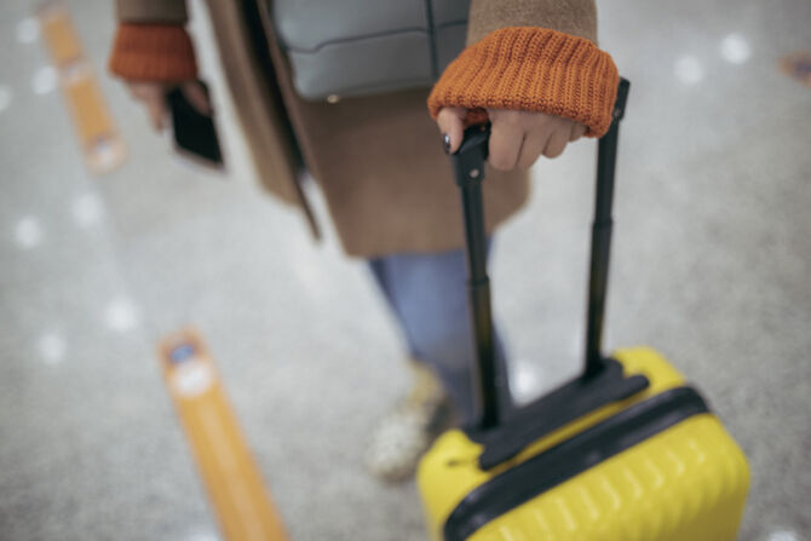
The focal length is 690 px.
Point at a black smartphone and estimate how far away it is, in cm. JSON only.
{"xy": [194, 130], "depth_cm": 86.3}
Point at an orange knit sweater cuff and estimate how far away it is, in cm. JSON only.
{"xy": [530, 78], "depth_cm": 50.1}
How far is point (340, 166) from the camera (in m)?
0.744
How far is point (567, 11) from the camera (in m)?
0.532
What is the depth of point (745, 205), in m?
1.323
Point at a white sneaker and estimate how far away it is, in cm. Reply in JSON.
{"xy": [409, 429], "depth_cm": 109.3}
